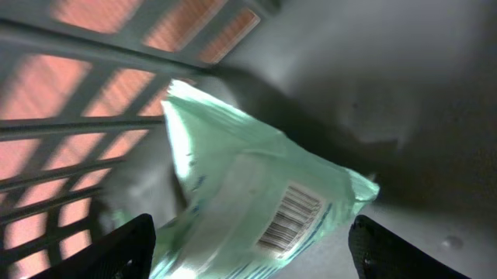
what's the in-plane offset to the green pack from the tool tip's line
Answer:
Right 0.3 inches / up 0.6 inches
